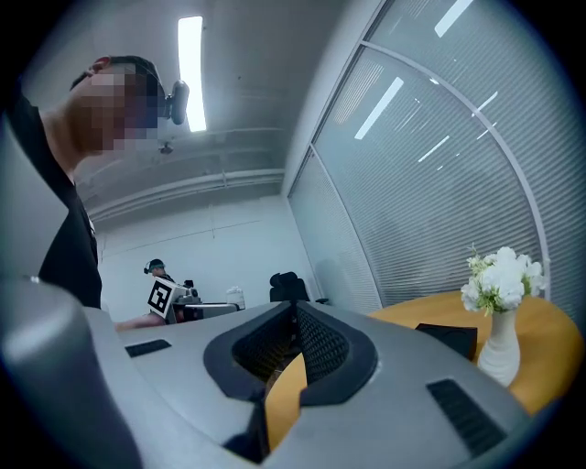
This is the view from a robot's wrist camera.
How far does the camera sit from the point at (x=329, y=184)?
133 cm
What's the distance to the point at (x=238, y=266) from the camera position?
201 cm
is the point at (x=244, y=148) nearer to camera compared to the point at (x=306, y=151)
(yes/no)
no
